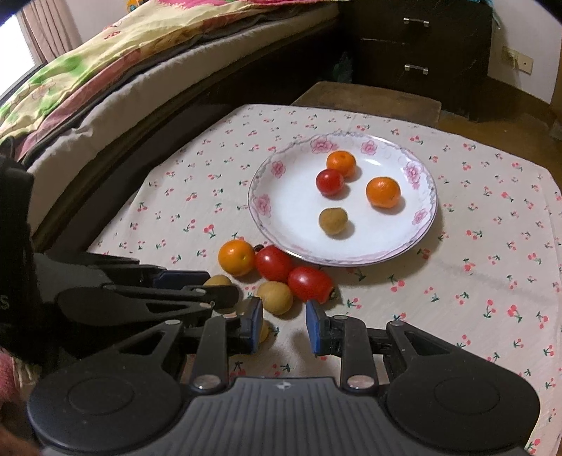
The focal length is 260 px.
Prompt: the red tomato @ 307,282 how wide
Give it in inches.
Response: 1.4 inches

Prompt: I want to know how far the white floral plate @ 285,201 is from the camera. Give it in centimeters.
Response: 27.3 centimeters

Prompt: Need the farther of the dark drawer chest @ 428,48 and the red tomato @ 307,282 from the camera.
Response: the dark drawer chest

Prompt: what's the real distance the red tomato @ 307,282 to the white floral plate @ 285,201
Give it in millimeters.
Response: 105 millimeters

